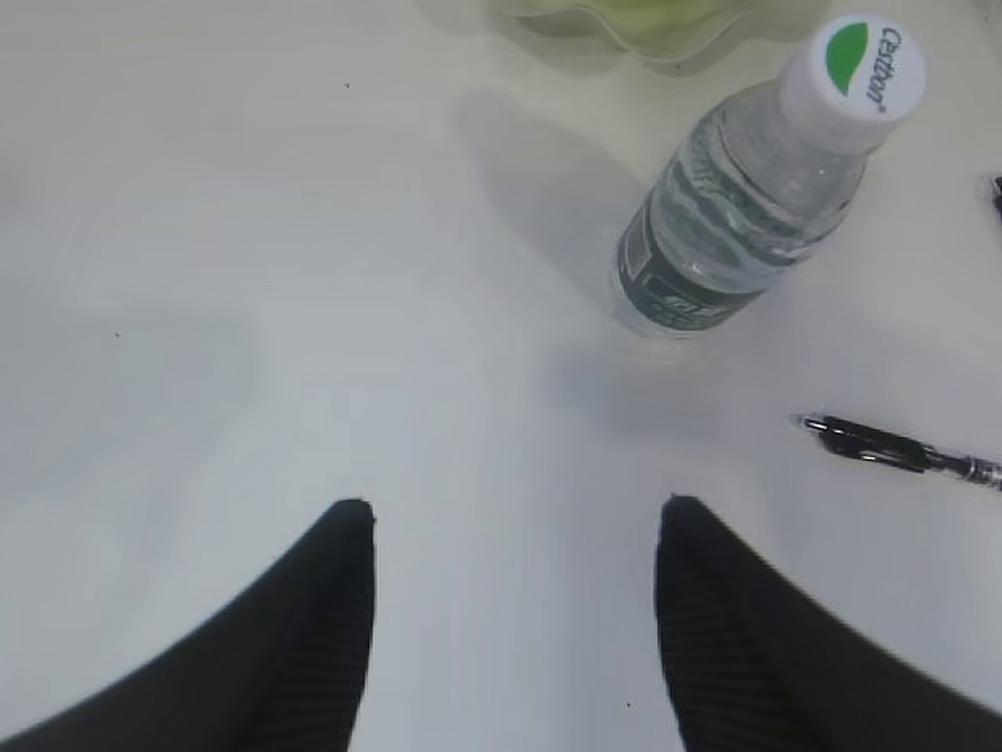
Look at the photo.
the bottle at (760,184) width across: 5.4 centimetres.
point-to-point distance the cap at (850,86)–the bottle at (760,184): 4.2 centimetres.
